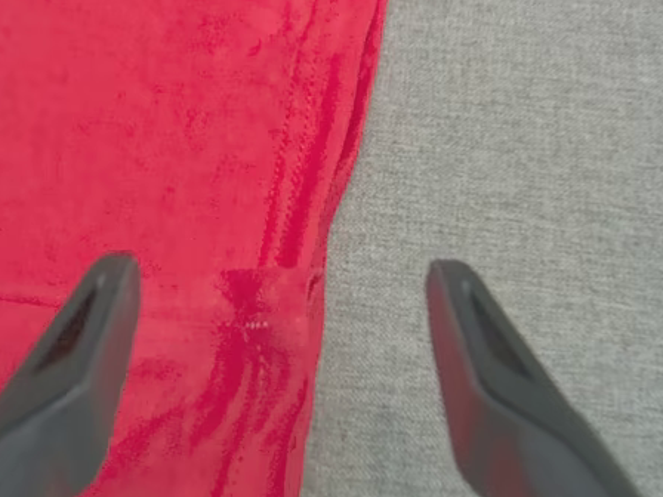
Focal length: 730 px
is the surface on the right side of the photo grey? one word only yes
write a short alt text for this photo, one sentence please a robot gripper's two grey fingers hover over the edge of a soft red cloth lying on a grey woven surface.
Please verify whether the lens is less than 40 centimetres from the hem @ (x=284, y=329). Yes
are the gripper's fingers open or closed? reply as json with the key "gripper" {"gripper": "open"}
